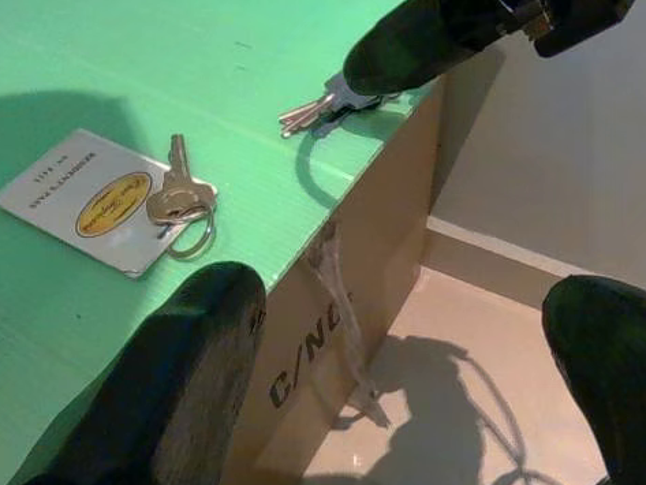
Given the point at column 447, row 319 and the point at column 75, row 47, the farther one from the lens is the point at column 447, row 319.
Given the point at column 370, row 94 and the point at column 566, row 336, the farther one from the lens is the point at column 370, row 94.
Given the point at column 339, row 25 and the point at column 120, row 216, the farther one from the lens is the point at column 339, row 25.
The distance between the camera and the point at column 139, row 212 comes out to 233 mm.
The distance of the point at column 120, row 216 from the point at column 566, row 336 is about 187 mm.
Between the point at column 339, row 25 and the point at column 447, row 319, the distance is 585 mm.
